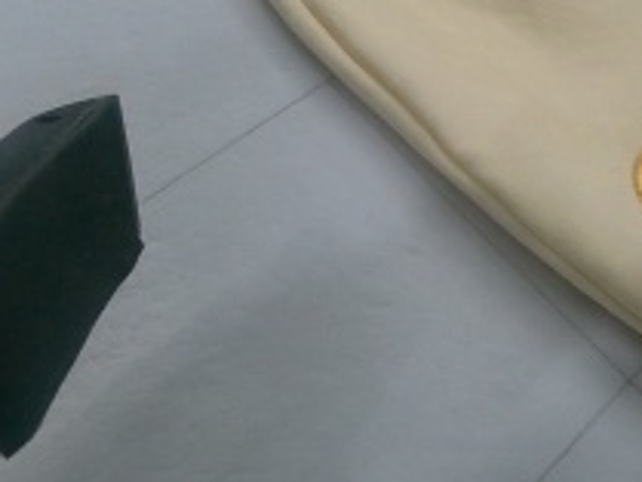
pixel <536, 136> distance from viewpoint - 5.3 inches
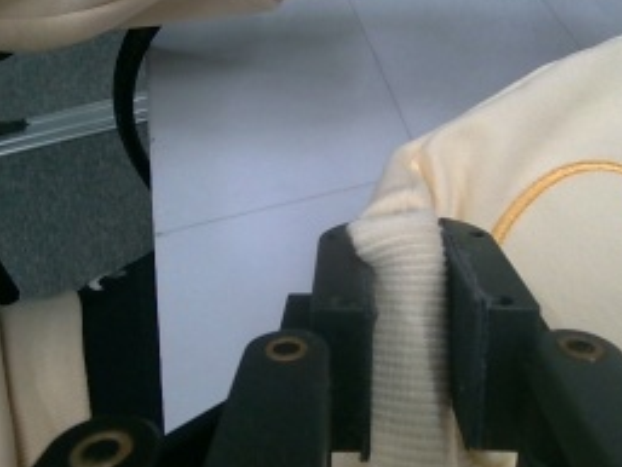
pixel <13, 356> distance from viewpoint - 10.0 inches
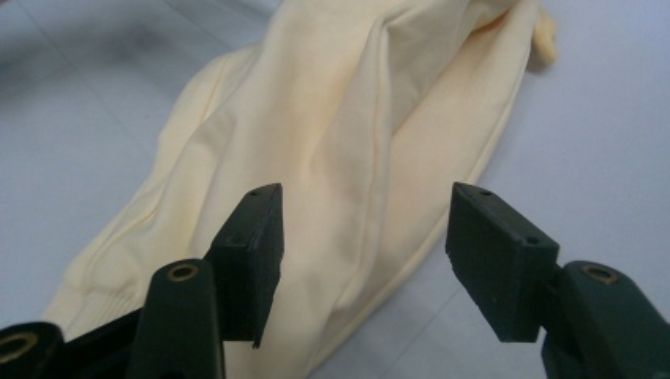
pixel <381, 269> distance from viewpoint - 5.9 inches
